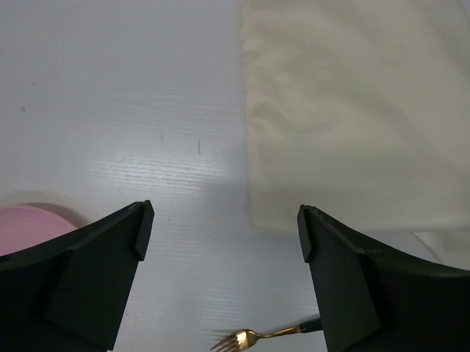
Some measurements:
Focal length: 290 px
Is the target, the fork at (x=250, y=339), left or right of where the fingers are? right
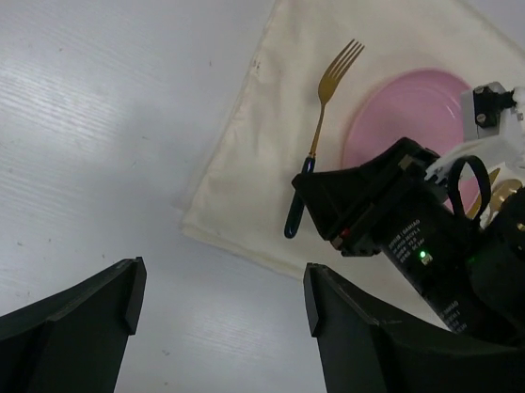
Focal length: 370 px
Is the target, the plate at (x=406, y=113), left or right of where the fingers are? right
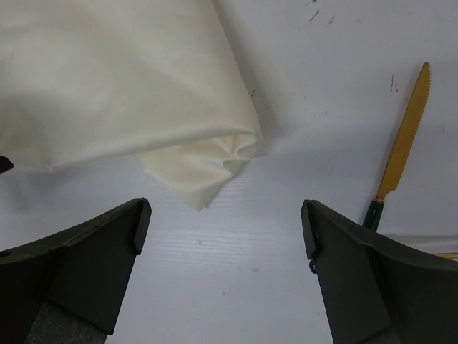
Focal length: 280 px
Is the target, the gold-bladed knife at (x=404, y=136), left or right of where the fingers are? right
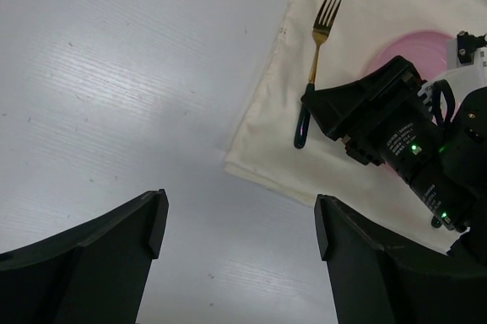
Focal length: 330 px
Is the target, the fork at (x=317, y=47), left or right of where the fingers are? right
